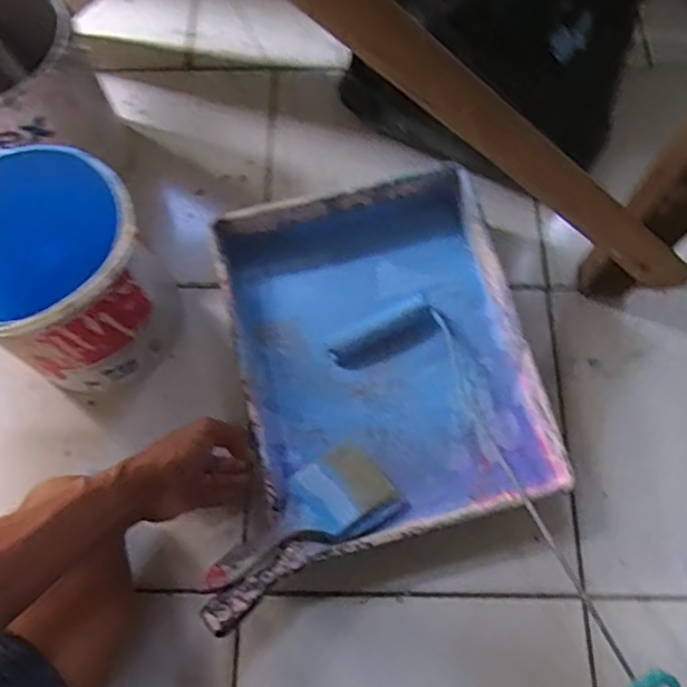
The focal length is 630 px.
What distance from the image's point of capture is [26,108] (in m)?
0.58

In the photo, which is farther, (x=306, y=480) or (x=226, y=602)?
(x=306, y=480)

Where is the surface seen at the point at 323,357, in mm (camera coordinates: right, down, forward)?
(-20, 14, 644)

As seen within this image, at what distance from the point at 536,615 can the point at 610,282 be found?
343 mm

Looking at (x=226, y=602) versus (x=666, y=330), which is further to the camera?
(x=666, y=330)

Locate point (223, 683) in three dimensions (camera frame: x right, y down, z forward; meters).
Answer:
(-0.108, 0.307, 0.566)

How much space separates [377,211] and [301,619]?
0.43 meters

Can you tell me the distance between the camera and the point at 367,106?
0.74 meters

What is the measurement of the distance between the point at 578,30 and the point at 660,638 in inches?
23.19

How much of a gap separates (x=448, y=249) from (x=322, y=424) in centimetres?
23.8

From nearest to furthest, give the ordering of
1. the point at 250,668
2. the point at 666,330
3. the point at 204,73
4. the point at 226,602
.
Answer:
1. the point at 226,602
2. the point at 250,668
3. the point at 666,330
4. the point at 204,73

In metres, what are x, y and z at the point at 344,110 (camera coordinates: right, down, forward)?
(0.001, -0.290, 0.780)

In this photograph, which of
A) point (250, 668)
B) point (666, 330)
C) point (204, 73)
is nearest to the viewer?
point (250, 668)

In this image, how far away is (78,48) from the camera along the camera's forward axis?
2.025ft

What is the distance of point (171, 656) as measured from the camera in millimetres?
582

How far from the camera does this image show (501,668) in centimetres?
56.6

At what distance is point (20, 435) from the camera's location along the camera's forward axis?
0.65 metres

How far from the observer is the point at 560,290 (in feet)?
2.26

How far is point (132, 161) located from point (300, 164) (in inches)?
7.89

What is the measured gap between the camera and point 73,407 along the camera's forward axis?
657mm

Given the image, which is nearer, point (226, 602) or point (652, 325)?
point (226, 602)

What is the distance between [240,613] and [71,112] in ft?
1.68

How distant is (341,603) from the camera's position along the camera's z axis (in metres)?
0.59
